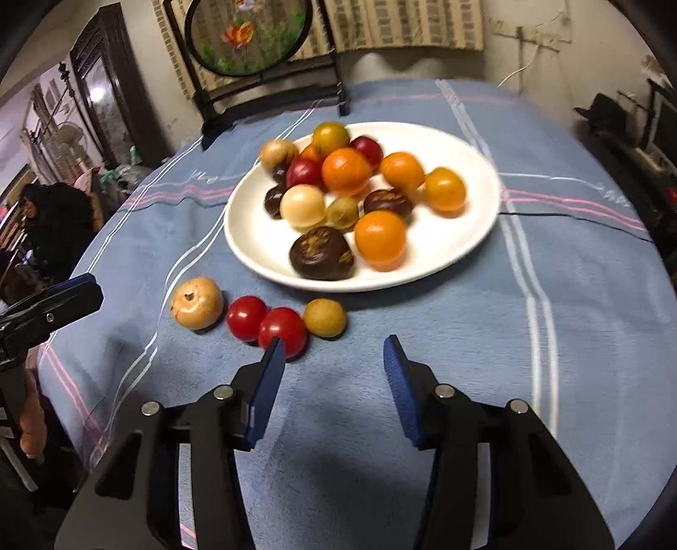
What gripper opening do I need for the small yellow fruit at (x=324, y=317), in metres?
Maybe 0.028 metres.
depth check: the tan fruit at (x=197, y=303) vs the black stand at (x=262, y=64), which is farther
The more distant is the black stand.
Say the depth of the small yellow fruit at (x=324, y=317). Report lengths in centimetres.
Estimated at 15.4 centimetres.
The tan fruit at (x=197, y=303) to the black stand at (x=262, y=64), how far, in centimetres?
Estimated: 54.0 centimetres.
